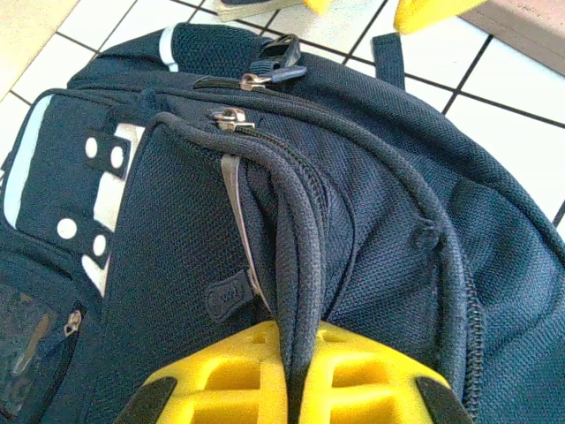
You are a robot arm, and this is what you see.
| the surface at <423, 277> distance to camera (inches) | 4 |
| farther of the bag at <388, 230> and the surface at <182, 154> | surface at <182, 154> |
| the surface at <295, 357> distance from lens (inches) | 3 |
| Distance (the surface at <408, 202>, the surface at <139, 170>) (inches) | 5 |
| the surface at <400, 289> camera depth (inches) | 4 |
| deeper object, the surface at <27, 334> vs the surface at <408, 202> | surface at <27, 334> |
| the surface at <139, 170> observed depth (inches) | 6 |
